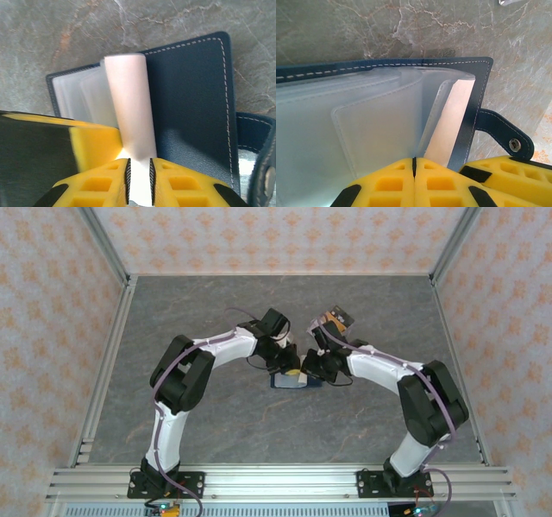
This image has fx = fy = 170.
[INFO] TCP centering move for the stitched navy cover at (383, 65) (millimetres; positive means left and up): (+15, +53)
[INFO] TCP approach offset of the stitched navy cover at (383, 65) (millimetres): 13
